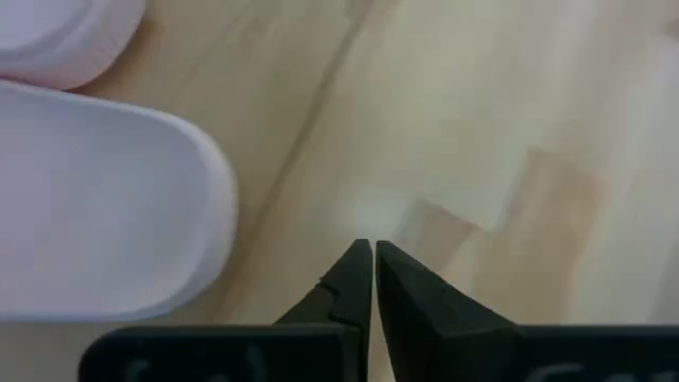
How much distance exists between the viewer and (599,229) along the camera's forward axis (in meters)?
0.175

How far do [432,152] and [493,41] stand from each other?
7.2 centimetres

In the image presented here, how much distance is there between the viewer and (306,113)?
16.1 cm

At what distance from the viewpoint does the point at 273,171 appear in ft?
0.510

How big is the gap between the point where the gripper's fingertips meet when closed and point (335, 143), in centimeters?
6.9

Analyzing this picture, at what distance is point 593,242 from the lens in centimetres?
17.3

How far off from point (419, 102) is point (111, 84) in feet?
0.467

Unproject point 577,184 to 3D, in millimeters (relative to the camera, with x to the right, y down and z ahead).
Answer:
(122, -6, 177)

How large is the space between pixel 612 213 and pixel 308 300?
18.5cm

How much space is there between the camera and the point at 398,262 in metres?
0.087

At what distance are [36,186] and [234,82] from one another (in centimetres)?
9.1

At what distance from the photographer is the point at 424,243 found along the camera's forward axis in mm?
161

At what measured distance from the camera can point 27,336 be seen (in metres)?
0.133

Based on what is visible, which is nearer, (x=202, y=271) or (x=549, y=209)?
(x=202, y=271)

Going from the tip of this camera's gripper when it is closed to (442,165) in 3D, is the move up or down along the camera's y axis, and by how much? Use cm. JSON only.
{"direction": "up", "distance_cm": 3.4}

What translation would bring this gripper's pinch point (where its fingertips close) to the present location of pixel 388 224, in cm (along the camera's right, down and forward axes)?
(1.1, -0.5, 5.0)

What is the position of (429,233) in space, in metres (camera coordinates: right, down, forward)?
(0.041, 0.018, 0.162)

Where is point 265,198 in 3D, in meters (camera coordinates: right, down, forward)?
(-0.034, 0.002, 0.153)

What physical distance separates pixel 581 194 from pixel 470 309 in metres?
0.153

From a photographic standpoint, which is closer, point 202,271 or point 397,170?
point 202,271

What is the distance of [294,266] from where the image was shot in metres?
0.151

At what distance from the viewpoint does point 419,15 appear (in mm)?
177

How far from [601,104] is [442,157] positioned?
3.89 inches

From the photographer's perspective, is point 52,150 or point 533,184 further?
point 533,184

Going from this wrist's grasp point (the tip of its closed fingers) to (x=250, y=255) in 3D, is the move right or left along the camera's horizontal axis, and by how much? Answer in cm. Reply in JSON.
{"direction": "left", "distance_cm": 5.0}
